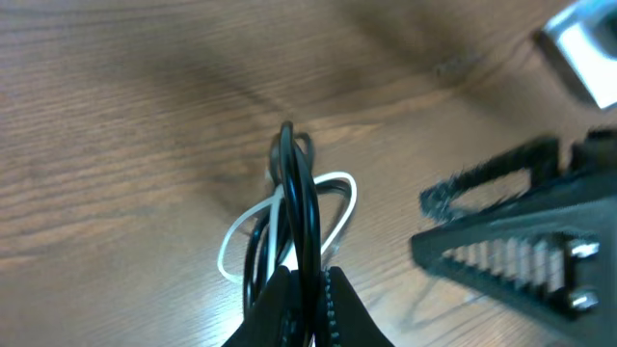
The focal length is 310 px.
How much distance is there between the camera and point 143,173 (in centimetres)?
30.8

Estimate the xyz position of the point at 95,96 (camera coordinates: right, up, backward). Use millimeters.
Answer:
(-212, 76, -305)

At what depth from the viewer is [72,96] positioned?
0.985ft

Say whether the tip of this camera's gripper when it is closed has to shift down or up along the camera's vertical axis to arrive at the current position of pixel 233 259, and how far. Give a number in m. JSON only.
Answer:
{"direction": "down", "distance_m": 0.054}

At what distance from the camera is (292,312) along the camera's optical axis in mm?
78

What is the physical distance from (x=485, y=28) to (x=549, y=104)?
14.6cm

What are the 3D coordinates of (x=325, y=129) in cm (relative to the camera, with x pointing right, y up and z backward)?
(1.7, 5.1, -36.1)

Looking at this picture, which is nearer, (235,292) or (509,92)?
(235,292)

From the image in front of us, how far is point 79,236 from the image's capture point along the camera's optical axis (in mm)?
289

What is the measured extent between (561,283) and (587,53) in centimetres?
8.8

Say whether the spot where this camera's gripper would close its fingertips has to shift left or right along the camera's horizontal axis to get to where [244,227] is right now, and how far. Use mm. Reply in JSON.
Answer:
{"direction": "left", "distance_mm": 68}

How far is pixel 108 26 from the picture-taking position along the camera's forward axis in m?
0.315

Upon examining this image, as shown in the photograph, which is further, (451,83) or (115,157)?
(451,83)

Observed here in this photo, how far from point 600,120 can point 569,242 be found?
1.685 ft

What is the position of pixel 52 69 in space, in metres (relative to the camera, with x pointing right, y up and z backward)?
(-0.249, 0.100, -0.299)

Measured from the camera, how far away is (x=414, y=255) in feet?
0.482

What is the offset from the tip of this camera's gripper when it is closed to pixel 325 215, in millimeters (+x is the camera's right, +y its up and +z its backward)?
(17, -13, -255)

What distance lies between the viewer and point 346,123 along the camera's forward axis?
36.9cm

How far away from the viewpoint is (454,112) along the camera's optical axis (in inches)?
16.10

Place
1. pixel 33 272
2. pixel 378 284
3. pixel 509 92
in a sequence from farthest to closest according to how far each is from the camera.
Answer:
1. pixel 509 92
2. pixel 378 284
3. pixel 33 272

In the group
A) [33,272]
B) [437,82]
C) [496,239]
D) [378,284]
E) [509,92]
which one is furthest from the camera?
[509,92]

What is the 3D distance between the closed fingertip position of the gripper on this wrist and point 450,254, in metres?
0.078

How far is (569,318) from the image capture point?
0.116m

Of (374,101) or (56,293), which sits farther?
(374,101)

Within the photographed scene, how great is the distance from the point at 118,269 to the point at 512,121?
20.03 inches

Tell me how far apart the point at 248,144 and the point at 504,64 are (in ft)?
1.239

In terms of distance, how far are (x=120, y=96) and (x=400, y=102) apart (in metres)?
0.312
